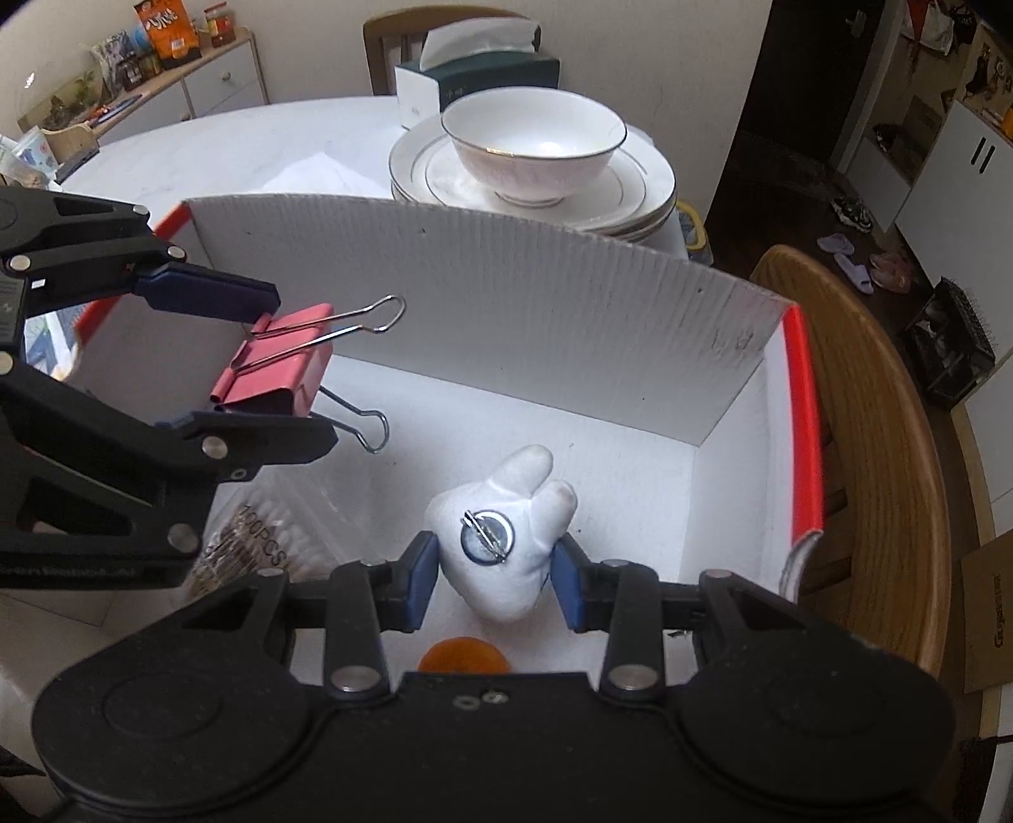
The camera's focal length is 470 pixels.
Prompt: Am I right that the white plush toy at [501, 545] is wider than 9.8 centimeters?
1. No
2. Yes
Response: 1

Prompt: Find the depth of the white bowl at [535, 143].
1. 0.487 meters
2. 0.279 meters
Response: 2

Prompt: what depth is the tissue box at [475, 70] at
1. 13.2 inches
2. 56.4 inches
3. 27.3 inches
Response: 1

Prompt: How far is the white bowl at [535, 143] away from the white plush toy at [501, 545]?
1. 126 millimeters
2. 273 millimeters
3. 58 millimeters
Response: 2

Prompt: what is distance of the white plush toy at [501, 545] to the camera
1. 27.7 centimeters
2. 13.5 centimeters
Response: 2

